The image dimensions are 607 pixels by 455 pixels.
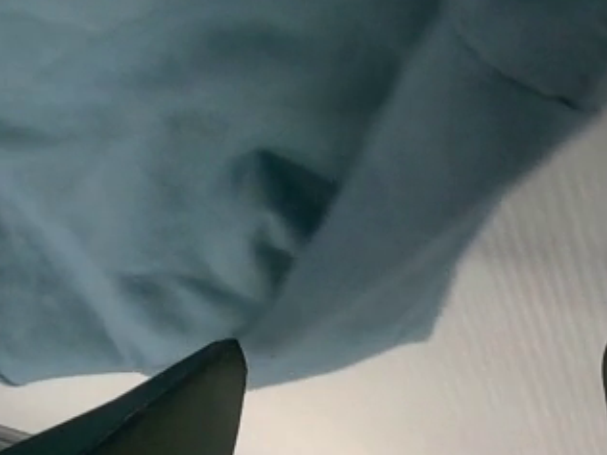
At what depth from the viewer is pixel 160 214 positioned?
0.613 ft

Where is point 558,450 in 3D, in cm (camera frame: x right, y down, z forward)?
(7.1, 6.3, 20.0)

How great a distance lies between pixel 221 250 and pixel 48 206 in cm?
5.3

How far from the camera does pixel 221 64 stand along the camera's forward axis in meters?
0.157

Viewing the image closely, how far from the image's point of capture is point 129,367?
0.211 metres

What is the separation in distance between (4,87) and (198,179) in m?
0.053

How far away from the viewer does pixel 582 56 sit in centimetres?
9.6

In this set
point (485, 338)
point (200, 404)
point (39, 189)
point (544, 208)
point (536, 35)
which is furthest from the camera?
point (39, 189)

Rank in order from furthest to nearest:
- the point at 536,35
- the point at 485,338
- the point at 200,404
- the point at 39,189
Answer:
the point at 39,189 > the point at 485,338 > the point at 200,404 > the point at 536,35

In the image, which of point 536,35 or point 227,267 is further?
point 227,267

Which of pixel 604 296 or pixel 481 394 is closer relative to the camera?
pixel 604 296

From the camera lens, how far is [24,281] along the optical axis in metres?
0.218

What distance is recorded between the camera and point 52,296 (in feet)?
0.705

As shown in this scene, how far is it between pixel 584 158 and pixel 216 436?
0.279 ft

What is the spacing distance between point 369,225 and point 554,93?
38 millimetres

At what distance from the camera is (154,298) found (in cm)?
19.9

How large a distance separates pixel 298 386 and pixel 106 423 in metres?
0.151

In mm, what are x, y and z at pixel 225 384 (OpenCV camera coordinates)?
(-14, 29, 142)

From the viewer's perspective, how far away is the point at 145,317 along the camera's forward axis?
202mm

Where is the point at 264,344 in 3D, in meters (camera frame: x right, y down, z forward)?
(-0.008, 0.026, 0.170)

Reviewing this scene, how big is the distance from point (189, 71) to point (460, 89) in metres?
0.077

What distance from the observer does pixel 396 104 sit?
0.355 ft
